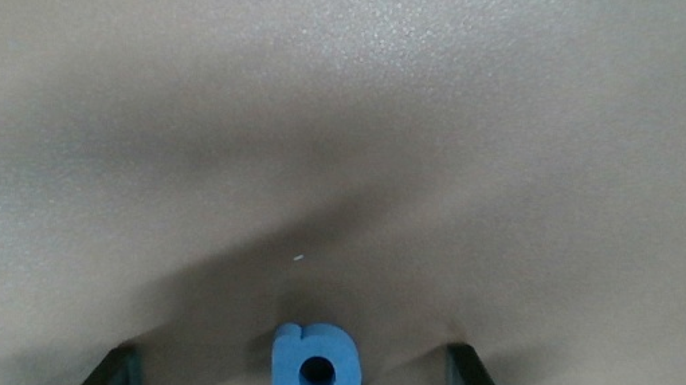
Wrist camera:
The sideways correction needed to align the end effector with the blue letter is 0.7 cm right.
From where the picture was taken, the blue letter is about 14.2 cm away.
